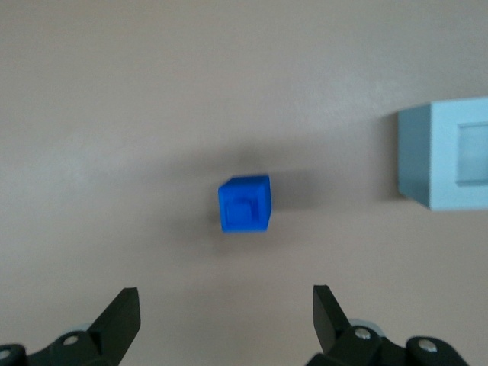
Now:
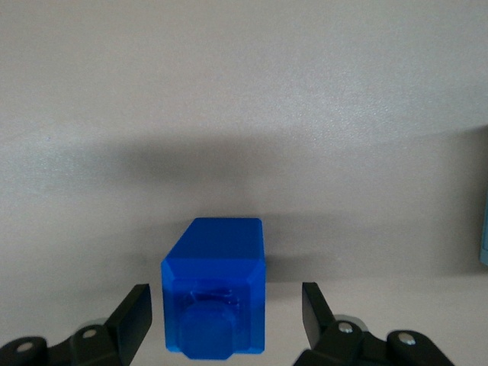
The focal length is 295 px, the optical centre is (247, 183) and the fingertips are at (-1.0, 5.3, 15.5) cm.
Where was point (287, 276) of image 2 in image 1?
[285, 207]
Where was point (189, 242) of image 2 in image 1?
[229, 184]
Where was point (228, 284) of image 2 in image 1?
[248, 196]
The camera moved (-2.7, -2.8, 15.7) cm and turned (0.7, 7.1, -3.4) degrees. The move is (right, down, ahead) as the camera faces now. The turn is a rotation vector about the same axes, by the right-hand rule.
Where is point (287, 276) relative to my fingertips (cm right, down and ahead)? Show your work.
Same point in image 1: (285, 207)
Lens distortion: small
Without the rotation = (285, 207) rotated by (-0.7, -7.1, 3.4) degrees = (247, 212)
Shift in y = 212 - 276 = -64 px
Pixels from centre = 212 - 183 = 29 px
Depth = (focal length × move down - pixels from centre × move ahead) / shift = (295 × (-2.8) - 29 × 15.7) / (-64) = (-826 - 455.3) / (-64) = -1281.3 / (-64) = 20.0 cm
Right of the camera = (x - centre x) × depth / focal length = (287 - 247) × 20.0 / 295 = 2.7 cm
Down from the camera = (y - centre y) × depth / focal length = (276 - 183) × 20.0 / 295 = 6.3 cm
Offset = (right, down, depth) - fingertips = (2.7, 6.3, 20.0) - (-1.0, 5.3, 15.5) = (3.7, 1.0, 4.5) cm
Would closing now pinch that exact spot? no
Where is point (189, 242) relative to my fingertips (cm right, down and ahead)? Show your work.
Same point in image 1: (229, 184)
Lens distortion: small
Without the rotation = (229, 184) rotated by (-0.7, -7.1, 3.4) degrees = (192, 185)
Shift in y = 185 - 242 = -57 px
Pixels from centre = 185 - 183 = 2 px
Depth = (focal length × move down - pixels from centre × move ahead) / shift = (295 × (-2.8) - 2 × 15.7) / (-57) = (-826 - 31.4) / (-57) = -857.4 / (-57) = 15.0 cm
Right of the camera = (x - centre x) × depth / focal length = (189 - 247) × 15.0 / 295 = -2.9 cm
Down from the camera = (y - centre y) × depth / focal length = (242 - 183) × 15.0 / 295 = 3.0 cm
Offset = (right, down, depth) - fingertips = (-2.9, 3.0, 15.0) - (-1.0, 5.3, 15.5) = (-1.9, -2.3, -0.5) cm
Would closing now pinch that exact spot? no
